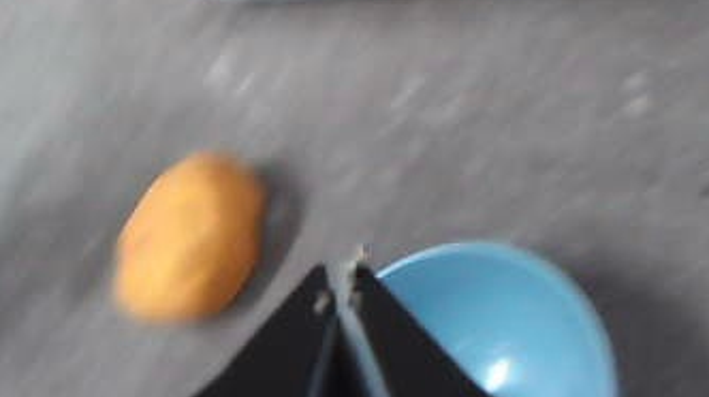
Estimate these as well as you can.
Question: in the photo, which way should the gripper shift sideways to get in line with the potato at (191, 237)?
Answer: left

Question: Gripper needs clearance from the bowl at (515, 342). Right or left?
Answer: left

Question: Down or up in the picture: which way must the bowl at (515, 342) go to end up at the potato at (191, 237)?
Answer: up

